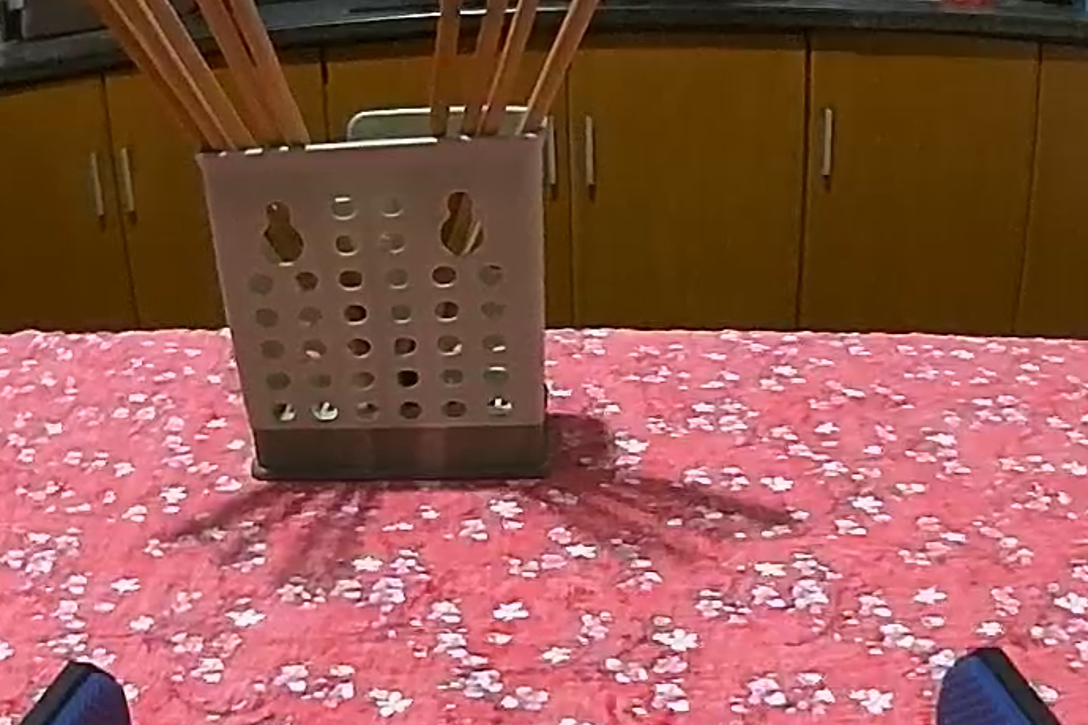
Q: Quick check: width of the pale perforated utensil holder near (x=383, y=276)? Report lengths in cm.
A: 12.9
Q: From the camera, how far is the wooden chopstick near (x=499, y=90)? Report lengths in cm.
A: 33.7
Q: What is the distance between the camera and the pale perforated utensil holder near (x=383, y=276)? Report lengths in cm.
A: 37.3
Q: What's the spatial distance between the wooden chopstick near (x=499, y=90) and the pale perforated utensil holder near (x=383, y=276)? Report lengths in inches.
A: 3.4
